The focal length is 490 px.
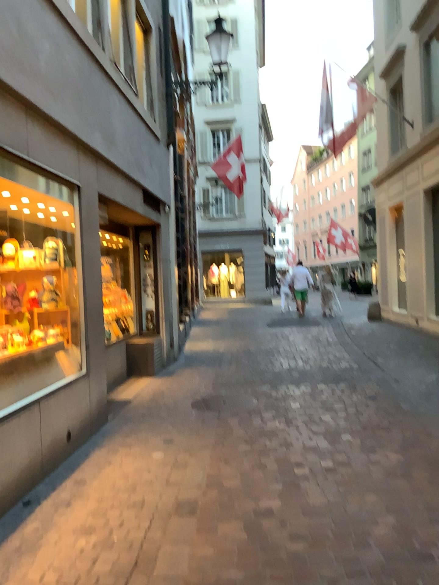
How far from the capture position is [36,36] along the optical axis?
3451 millimetres

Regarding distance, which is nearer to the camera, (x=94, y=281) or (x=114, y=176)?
(x=94, y=281)

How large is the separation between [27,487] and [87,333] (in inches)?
59.3

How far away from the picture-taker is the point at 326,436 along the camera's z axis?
3.96m

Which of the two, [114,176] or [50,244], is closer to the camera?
[50,244]

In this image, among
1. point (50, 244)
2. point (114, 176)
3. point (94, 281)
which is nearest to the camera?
point (50, 244)

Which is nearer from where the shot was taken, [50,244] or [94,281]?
[50,244]

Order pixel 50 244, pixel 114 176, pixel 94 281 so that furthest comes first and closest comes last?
pixel 114 176
pixel 94 281
pixel 50 244

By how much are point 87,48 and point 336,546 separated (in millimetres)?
4280

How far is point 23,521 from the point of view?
2703 millimetres

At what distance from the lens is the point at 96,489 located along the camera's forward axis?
3096 mm

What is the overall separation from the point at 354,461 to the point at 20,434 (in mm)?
2248

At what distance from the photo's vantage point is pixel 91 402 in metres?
4.27

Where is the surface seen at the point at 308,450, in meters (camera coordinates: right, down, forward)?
(0.68, 1.23, 3.66)

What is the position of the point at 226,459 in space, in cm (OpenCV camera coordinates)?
(6, 127, 356)

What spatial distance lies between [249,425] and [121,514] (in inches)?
72.3

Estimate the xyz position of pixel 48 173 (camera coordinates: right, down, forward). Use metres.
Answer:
(-1.33, -0.88, 3.80)

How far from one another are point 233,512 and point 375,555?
2.64 ft

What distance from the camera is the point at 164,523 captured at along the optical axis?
2.66 meters

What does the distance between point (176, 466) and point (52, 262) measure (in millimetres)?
1966

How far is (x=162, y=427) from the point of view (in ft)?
14.4

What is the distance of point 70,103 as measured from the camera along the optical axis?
388cm

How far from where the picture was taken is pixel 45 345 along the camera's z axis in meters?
3.75
